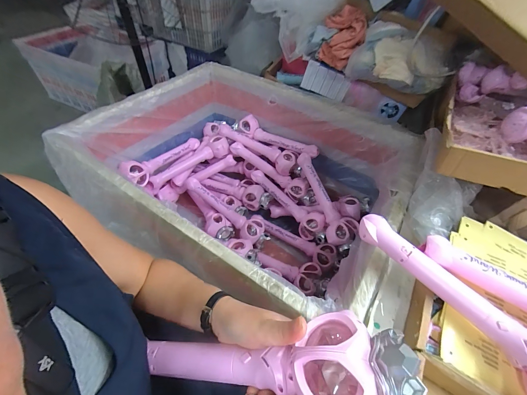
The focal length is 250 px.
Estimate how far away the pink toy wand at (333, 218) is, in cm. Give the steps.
Edge pixels: (305, 152), (340, 245)
Actual span: about 33.5 cm
Apparent span = sqrt((340 - 305)^2 + (245 - 152)^2) = 99 px
Distance from the camera = focal length * actual span / apparent span = 250 * 33.5 / 99 = 84.6 cm
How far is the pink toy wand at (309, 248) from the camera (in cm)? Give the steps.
Edge pixels: (263, 219), (333, 265)
Actual span: about 29.9 cm
Apparent span = sqrt((333 - 263)^2 + (265 - 219)^2) = 84 px
Distance from the camera = focal length * actual span / apparent span = 250 * 29.9 / 84 = 89.0 cm
